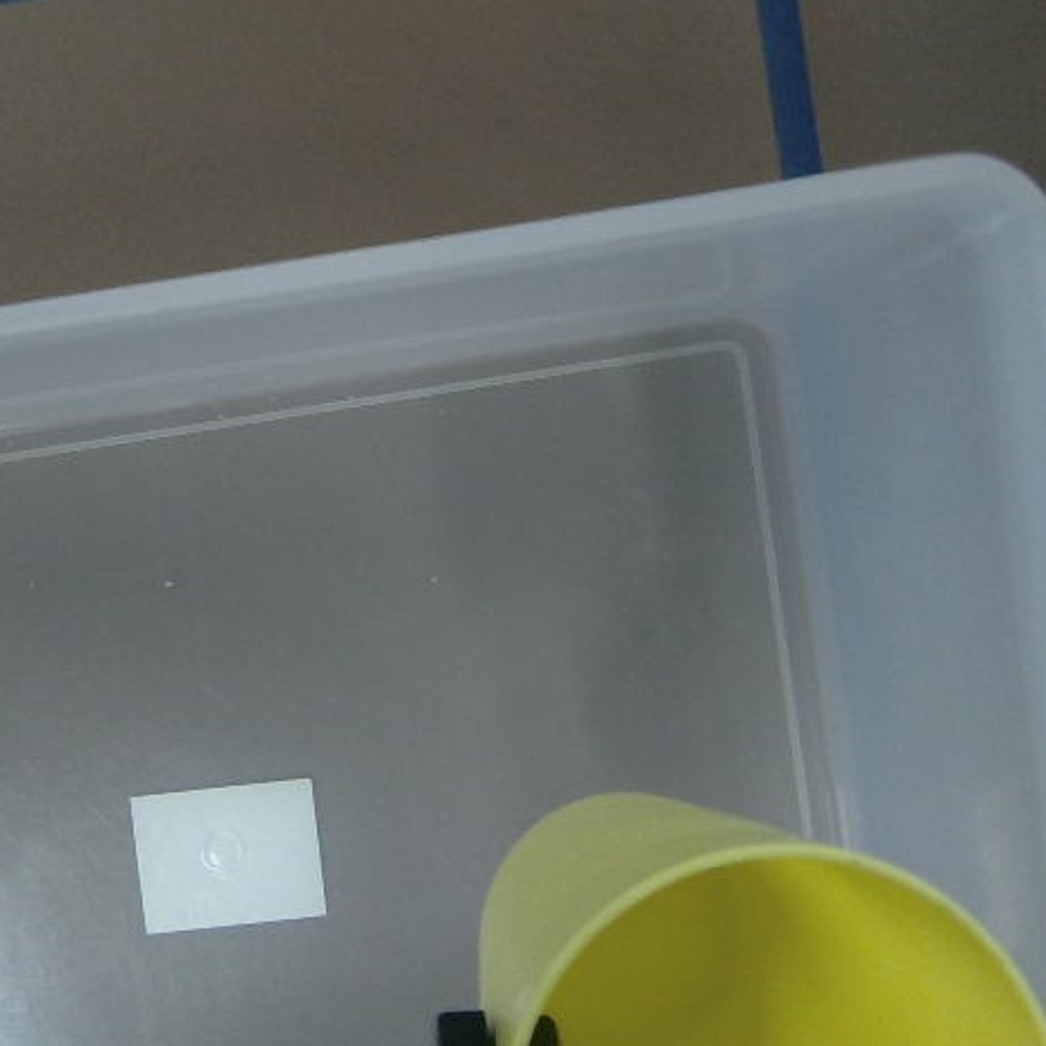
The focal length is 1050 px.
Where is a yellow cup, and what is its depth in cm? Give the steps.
Pixel: (630, 897)
Opposite edges: (483, 920), (974, 920)
Apparent size = 974 - 483 = 491 px
Actual size ~ 8.8 cm
Depth = focal length * actual size / apparent size = 1050 * 8.8 / 491 = 18.8 cm
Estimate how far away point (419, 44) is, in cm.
25.0
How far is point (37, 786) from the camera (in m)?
0.258
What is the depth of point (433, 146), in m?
0.251
